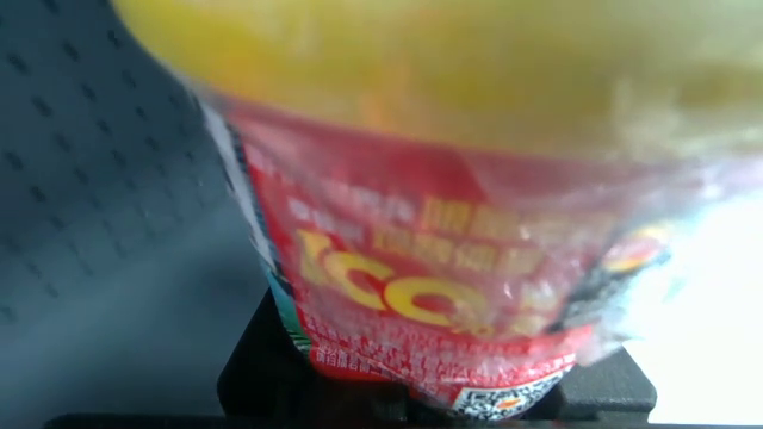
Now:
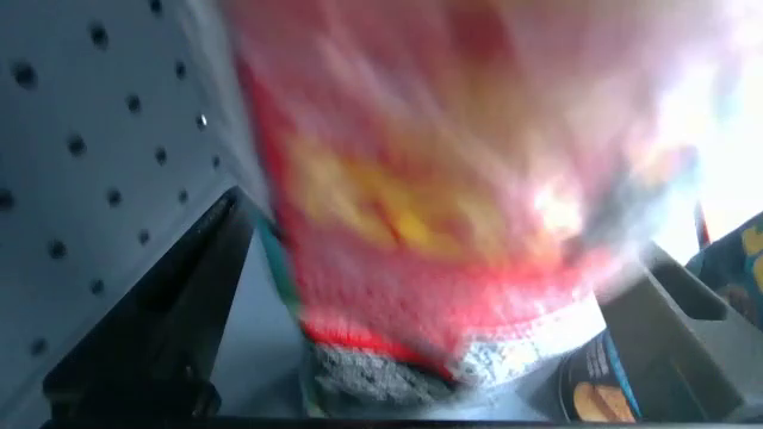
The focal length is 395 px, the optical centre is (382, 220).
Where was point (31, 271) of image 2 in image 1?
[166, 135]
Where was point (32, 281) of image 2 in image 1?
[165, 140]
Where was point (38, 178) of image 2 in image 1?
[182, 98]
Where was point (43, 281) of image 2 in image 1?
[168, 142]
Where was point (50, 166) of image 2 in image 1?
[187, 95]
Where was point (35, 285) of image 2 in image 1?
[165, 142]
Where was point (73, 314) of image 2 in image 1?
[173, 164]
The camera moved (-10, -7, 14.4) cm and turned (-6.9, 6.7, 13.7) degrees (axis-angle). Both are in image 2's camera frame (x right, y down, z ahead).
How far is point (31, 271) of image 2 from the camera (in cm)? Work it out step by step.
Same point in image 1: (166, 135)
Lens distortion: small
With the camera's turn undone = (166, 135) rotated by (6.9, -6.7, -13.7) degrees = (73, 141)
Parallax in y = 141 − 271 = -130 px
Pixels from centre = 141 − 220 = -79 px
Depth = (focal length × move down − pixels from centre × move ahead) / parallax = (395 × (-7) − (-79) × 14.4) / (-130) = (-2765 − (-1137.6)) / (-130) = -1627.4 / (-130) = 12.5 cm
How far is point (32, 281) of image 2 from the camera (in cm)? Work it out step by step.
Same point in image 1: (165, 140)
Lens distortion: small
With the camera's turn undone = (165, 140) rotated by (6.9, -6.7, -13.7) degrees = (73, 147)
Parallax in y = 147 − 281 = -134 px
Pixels from centre = 147 − 220 = -73 px
Depth = (focal length × move down − pixels from centre × move ahead) / parallax = (395 × (-7) − (-73) × 14.4) / (-134) = (-2765 − (-1051.2)) / (-134) = -1713.8 / (-134) = 12.8 cm
